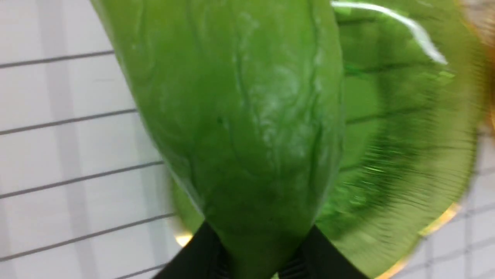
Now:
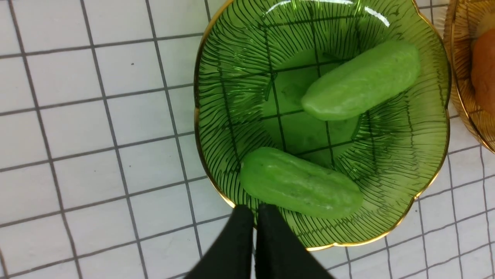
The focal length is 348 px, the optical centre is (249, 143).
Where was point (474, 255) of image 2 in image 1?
out of view
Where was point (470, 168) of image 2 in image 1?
[490, 192]
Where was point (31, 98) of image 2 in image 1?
out of view
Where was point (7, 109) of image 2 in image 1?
out of view
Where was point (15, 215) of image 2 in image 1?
out of view
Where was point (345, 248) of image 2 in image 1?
out of view
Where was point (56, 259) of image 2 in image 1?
out of view
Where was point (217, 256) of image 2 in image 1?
on the gripper
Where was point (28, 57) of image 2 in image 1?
out of view
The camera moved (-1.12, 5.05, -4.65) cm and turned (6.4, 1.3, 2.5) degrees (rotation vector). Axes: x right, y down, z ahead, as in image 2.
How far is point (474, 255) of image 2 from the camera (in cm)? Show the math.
Match in image 1: out of view, so can't triangulate
Depth ≈ 41.2 cm
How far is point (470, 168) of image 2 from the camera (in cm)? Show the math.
Match in image 1: (490, 192)
Lens distortion: small
Without the rotation = (490, 192) rotated by (-6.4, -1.3, -2.5) degrees = (486, 221)
Disparity in y = 221 - 168 = 53 px
Pixels from centre = 221 - 143 = 78 px
Depth = (focal length · move down - pixels from centre · move ahead) / disparity = (348 · 5.05 - 78 · (-4.65)) / 53 = (1757.4 - (-362.7)) / 53 = 2120.1 / 53 = 40.0 cm
